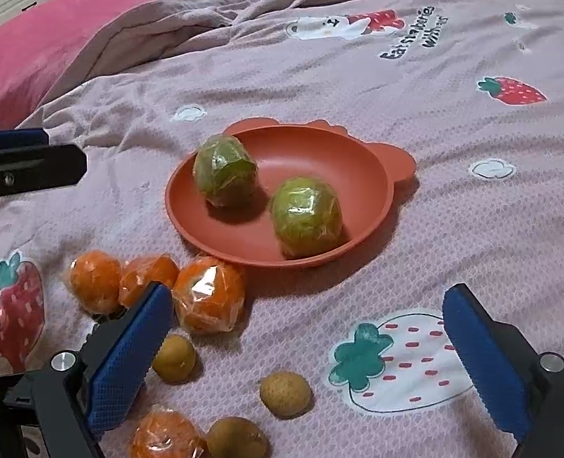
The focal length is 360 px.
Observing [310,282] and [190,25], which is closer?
[310,282]

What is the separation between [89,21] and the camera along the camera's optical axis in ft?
1.380

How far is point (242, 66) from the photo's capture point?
0.367 metres

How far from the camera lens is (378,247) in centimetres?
19.6

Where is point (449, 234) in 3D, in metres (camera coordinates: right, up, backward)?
(0.096, -0.005, -0.191)

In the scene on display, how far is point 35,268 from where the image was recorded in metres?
0.232

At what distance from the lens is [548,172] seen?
0.198 m

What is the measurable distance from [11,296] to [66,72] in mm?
310

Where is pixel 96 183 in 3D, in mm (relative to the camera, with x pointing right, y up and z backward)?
(-164, 36, -284)

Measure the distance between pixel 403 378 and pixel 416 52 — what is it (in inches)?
14.11

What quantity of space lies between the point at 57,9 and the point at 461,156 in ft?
2.098

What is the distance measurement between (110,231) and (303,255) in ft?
0.482

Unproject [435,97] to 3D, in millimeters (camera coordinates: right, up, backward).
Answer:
(140, 118, -287)

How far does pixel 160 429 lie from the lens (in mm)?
136

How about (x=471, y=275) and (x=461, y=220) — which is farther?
(x=461, y=220)

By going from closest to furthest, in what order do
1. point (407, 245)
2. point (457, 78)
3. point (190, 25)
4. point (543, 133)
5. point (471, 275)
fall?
point (471, 275)
point (407, 245)
point (543, 133)
point (457, 78)
point (190, 25)

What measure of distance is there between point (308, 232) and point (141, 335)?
0.111m

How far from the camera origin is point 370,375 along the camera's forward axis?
159 millimetres

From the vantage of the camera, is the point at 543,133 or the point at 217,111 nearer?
the point at 543,133

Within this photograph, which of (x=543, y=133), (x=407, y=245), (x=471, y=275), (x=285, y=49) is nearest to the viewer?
(x=471, y=275)

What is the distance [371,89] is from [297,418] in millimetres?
281

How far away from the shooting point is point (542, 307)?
0.151 meters

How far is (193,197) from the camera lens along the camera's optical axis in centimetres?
25.4
